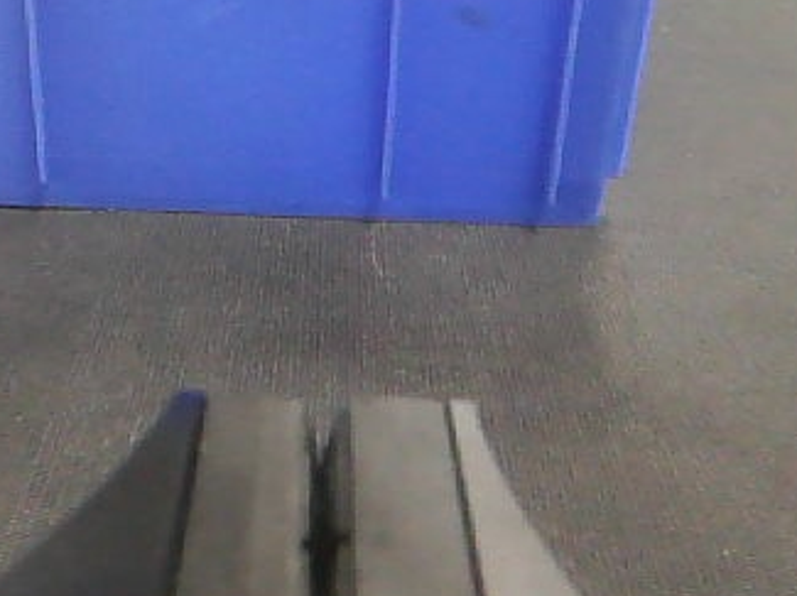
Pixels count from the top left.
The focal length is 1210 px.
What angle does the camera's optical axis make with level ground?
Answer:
approx. 28 deg
